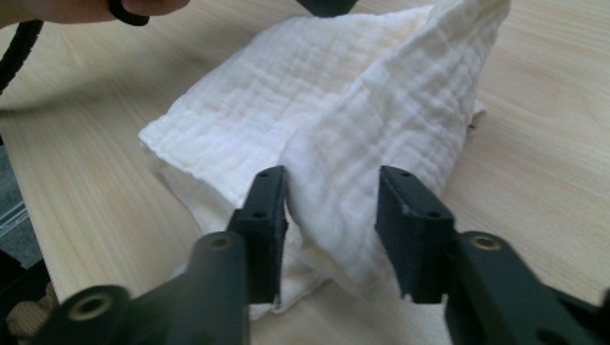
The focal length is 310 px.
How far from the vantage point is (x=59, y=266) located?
161mm

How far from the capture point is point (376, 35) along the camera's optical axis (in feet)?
0.458

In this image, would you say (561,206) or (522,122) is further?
(522,122)

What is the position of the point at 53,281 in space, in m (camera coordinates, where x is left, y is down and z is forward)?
(0.127, 0.055, 0.157)

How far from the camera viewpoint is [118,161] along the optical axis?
19.8 centimetres

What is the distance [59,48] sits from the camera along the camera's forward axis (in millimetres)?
307

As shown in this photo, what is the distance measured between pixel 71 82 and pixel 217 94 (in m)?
0.183

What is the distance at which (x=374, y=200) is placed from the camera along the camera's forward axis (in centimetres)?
10.1

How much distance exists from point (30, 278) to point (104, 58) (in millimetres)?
259

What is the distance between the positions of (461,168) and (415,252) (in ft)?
0.303

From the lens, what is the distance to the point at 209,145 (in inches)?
5.85

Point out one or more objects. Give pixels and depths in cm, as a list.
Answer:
- cloth (324,86): 15.2 cm

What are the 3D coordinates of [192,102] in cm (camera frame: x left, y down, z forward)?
(6.2, -3.8, 17.3)

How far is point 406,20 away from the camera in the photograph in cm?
13.5

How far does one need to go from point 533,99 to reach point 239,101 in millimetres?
154

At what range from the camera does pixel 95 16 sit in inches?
7.86

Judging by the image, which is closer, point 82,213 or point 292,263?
point 292,263

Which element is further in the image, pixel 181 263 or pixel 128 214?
pixel 128 214
